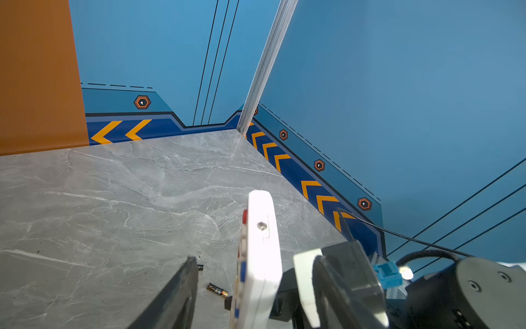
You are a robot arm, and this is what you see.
fingertip centering move for the batteries at pixel (218,290): left: 73 mm / down: 294 mm
wrist-cam TCP alignment to the remote at pixel (260,256): right: 3 mm / up: 18 mm
remaining TCP advance to the batteries at pixel (218,290): 162 mm
